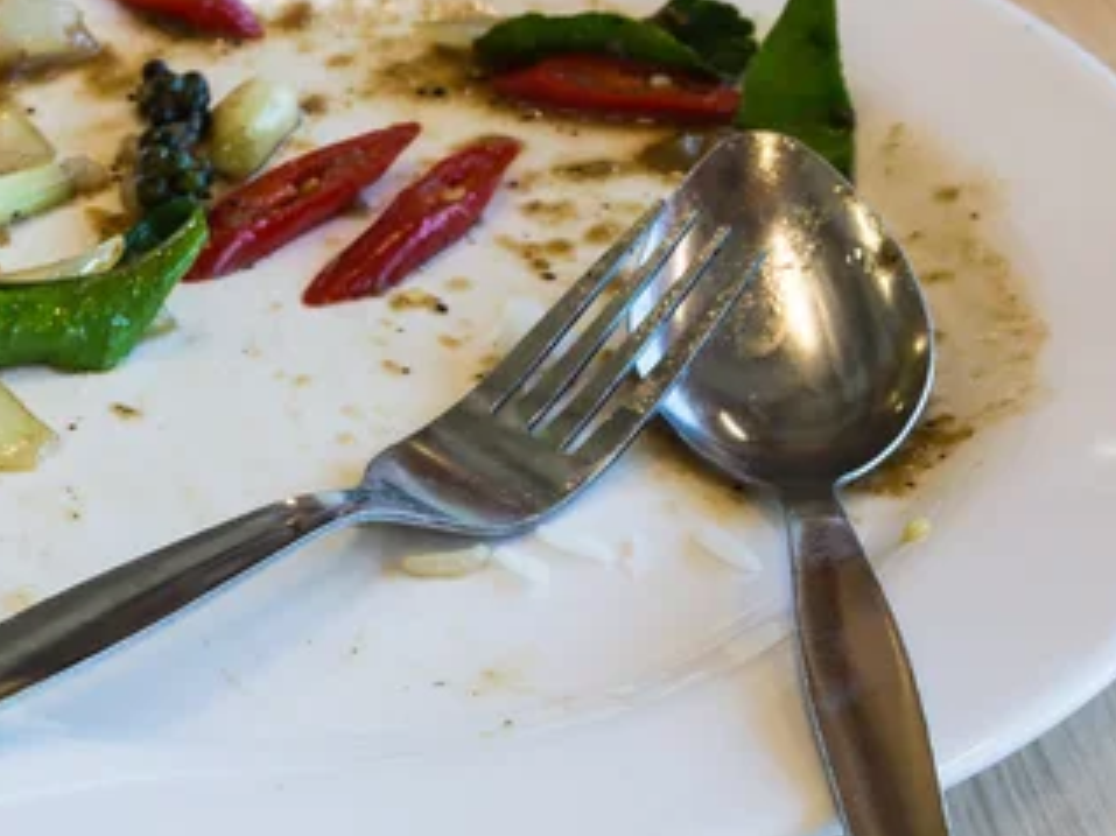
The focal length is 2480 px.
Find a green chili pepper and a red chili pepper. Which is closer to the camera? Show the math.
Green chili pepper: pixel (57, 306), depth ≈ 36.0 cm
Red chili pepper: pixel (617, 89), depth ≈ 41.2 cm
Compare the depths: 36.0 < 41.2
Closer: green chili pepper
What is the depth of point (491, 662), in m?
0.312
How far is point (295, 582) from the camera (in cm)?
32.1
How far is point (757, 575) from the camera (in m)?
0.321
